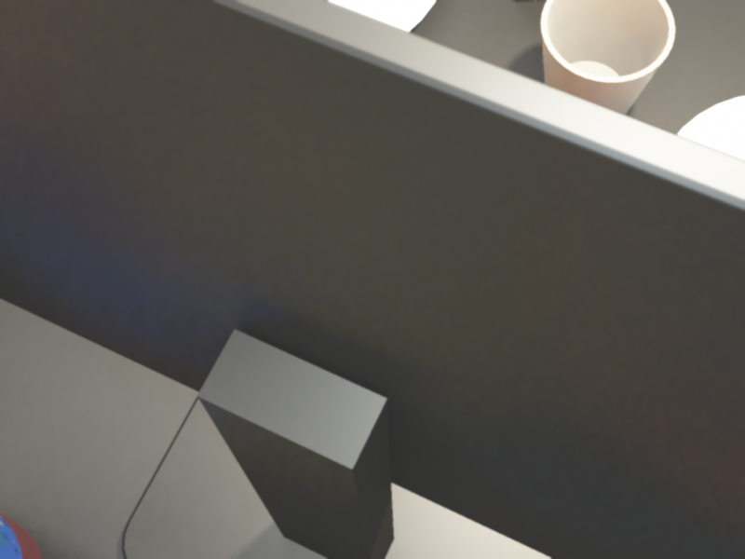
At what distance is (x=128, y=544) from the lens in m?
0.597

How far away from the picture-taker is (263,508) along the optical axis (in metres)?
0.603

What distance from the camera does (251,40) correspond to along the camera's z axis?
187 millimetres

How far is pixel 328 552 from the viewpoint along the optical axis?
56.3cm

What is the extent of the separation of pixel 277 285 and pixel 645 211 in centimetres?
14.2

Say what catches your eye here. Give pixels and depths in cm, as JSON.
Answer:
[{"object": "cup", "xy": [605, 47], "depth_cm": 70.2}]

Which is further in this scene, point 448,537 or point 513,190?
point 448,537

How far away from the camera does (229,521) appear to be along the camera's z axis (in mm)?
601

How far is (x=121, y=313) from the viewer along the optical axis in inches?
16.48

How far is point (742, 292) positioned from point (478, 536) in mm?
431

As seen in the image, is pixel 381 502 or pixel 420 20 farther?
pixel 420 20

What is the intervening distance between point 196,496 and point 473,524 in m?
0.154

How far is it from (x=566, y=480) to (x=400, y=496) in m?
0.274

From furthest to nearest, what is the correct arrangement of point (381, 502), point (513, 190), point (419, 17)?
point (419, 17) > point (381, 502) > point (513, 190)

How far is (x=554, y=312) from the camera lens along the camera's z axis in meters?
0.230

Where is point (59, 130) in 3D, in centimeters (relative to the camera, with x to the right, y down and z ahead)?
(-7.8, -3.7, 27.0)

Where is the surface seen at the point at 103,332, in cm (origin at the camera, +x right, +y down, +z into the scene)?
(-11.5, 2.2, 46.6)

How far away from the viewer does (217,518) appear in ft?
1.973
